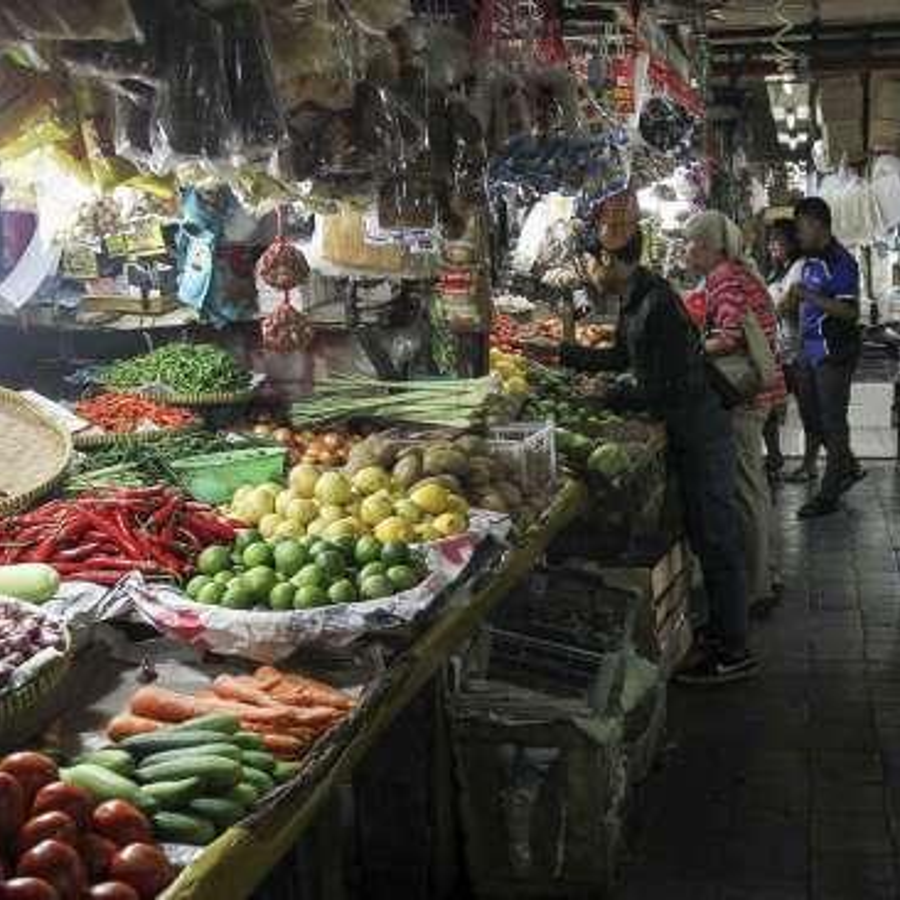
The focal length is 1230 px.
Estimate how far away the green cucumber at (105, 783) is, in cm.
204.5
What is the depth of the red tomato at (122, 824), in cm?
188.3
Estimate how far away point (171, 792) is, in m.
2.054
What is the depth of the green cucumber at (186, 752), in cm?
220.7
